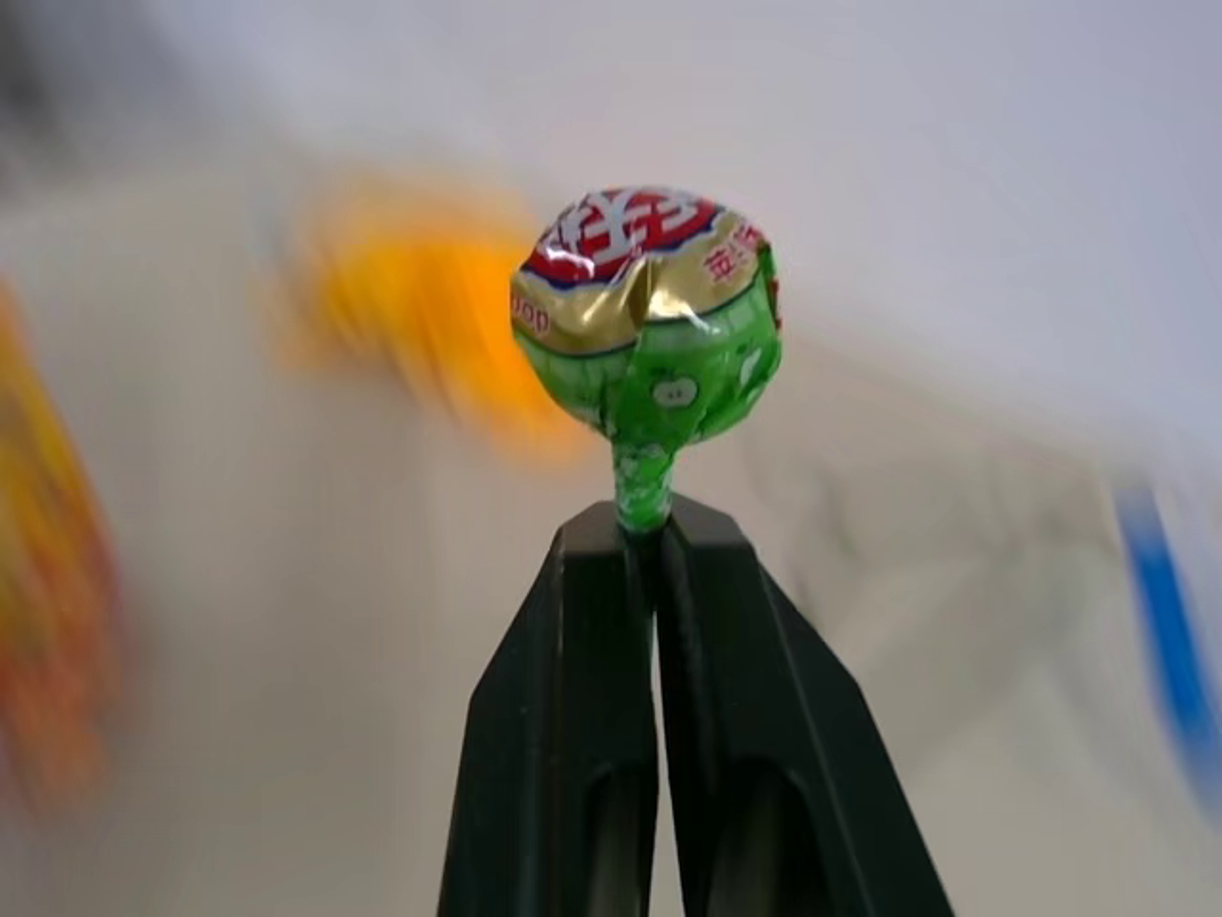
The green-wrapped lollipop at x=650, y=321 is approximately 2.8 cm in width.
